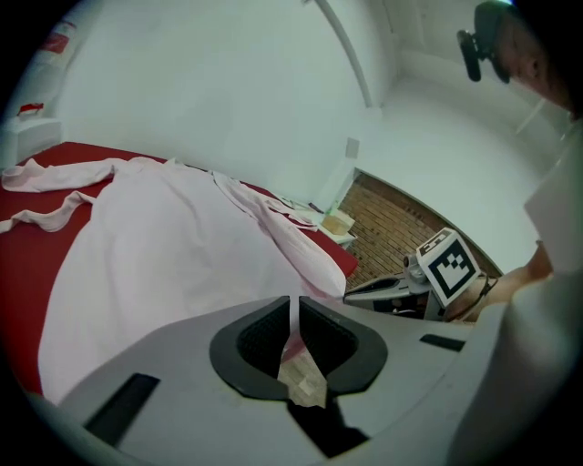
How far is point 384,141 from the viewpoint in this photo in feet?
3.88

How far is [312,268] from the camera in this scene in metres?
0.31

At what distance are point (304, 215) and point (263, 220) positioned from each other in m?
0.50

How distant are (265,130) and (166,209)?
2.496 feet

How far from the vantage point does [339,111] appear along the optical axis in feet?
3.13

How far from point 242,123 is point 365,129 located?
1.33 metres

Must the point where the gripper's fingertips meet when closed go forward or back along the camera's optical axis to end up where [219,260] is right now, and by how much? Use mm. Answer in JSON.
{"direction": "forward", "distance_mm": 88}

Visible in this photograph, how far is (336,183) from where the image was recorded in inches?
57.82

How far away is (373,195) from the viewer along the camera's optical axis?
4.720ft

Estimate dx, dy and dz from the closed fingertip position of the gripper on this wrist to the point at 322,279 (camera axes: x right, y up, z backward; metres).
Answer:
(0.054, -0.055, -0.183)

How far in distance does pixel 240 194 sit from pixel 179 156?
40.5 cm

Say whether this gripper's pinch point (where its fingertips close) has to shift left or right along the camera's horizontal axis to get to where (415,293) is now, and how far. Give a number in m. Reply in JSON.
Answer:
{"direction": "right", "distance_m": 0.143}

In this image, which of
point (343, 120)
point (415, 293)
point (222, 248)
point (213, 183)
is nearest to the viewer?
point (415, 293)

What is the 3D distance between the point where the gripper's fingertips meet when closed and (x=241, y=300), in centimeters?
9.9

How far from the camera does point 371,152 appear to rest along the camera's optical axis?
1.28 metres

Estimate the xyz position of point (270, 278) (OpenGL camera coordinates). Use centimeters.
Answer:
(-4.2, -8.1, -22.9)

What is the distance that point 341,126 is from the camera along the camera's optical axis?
1.08m

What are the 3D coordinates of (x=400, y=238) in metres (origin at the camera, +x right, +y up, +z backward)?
(1.134, -0.080, -1.259)

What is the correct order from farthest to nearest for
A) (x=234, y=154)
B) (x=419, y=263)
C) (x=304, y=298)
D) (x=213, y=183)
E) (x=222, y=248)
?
(x=234, y=154)
(x=213, y=183)
(x=222, y=248)
(x=419, y=263)
(x=304, y=298)

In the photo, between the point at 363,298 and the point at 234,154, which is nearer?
the point at 363,298

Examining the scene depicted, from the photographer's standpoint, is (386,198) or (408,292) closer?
(408,292)

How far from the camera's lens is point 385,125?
116.3 cm

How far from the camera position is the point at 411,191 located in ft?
3.58

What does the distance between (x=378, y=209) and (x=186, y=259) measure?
5.520 ft

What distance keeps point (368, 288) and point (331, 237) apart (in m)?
0.57

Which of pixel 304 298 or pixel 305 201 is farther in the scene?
pixel 305 201

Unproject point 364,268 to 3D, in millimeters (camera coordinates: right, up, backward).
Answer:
(815, -424, -1460)
